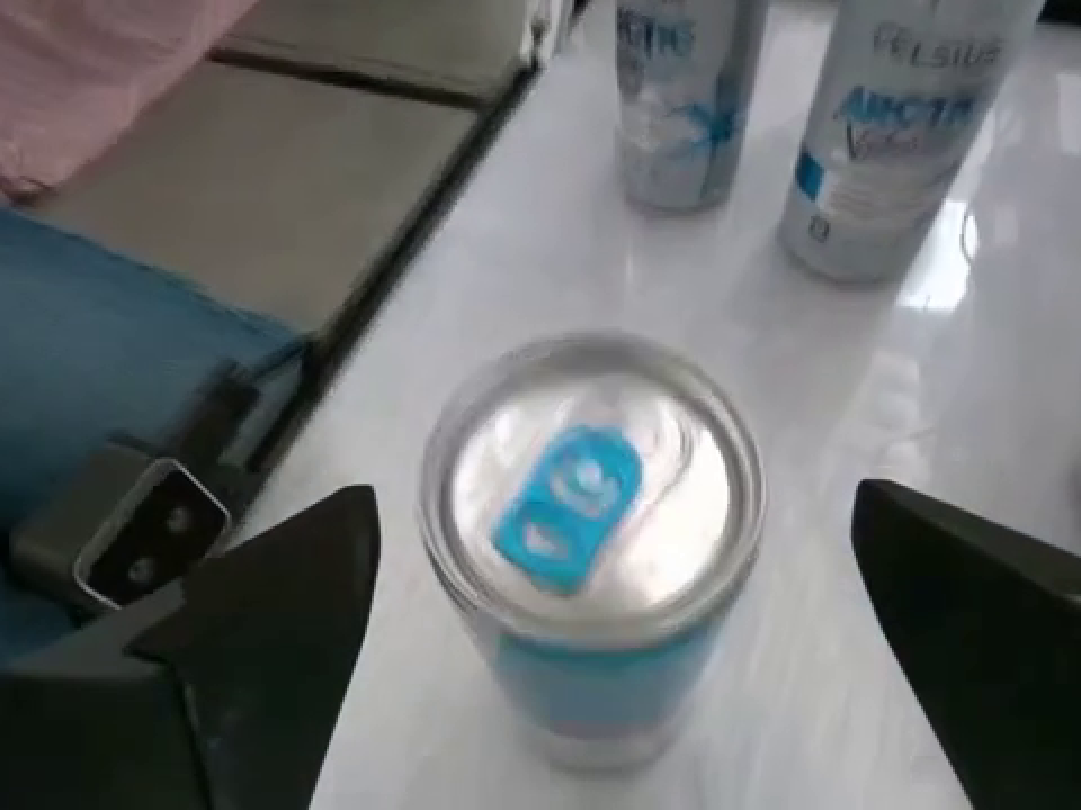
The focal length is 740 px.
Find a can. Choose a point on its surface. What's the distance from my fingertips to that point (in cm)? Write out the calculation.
Where the fingertips would meet: at (621, 527), depth ≈ 10.9 cm
Can: at (688, 41), depth ≈ 26.3 cm
Forward = object depth − fingertip depth = 26.3 − 10.9 = 15.4 cm
Right of the fingertips ≈ 3.9 cm
Down from the fingertips ≈ -14.8 cm
Total distance = √(forward² + right² + down²) = √(15.4² + 3.9² + (-14.8)²) = 21.7 cm
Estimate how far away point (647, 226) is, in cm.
32.8
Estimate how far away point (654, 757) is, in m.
0.211
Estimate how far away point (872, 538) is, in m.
0.103
